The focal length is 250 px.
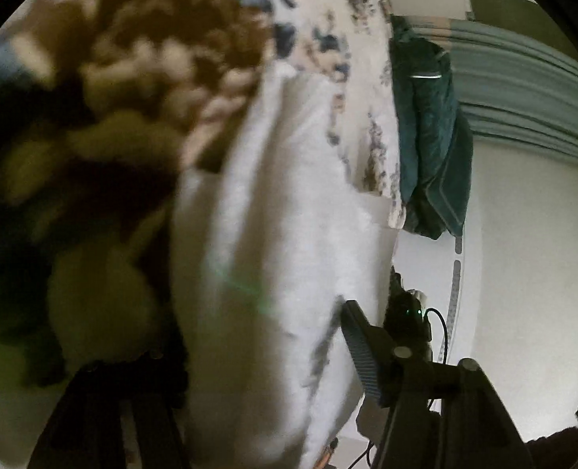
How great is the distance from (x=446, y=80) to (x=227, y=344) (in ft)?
3.044

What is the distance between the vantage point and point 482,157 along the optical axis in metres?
1.216

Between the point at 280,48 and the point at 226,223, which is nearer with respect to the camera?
the point at 226,223

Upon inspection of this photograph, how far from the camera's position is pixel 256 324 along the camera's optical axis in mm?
84

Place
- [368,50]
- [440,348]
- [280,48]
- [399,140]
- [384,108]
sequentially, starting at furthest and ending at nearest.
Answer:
[440,348] → [399,140] → [384,108] → [368,50] → [280,48]

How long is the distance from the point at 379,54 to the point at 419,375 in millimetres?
585

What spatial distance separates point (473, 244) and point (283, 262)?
1.305 meters

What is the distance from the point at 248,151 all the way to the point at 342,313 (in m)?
0.088

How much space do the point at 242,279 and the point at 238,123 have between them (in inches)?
2.94

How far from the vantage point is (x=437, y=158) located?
72.3 cm

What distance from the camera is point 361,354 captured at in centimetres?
9.0

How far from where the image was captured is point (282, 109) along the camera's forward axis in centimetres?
11.0

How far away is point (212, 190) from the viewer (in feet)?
0.288

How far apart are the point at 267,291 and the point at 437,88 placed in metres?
0.817

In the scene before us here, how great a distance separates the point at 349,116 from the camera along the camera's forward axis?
10.25 inches

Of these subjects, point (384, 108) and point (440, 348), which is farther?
point (440, 348)

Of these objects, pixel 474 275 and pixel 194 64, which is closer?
pixel 194 64

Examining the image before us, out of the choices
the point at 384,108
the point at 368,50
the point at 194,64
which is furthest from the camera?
the point at 384,108

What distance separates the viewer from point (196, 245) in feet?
0.277

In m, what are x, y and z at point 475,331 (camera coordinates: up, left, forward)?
(-0.424, -0.839, 0.788)

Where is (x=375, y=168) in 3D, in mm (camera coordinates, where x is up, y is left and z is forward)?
(124, -163, 424)

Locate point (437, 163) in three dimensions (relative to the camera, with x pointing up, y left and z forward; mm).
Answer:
(259, -538, 734)

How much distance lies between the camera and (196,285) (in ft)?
0.271
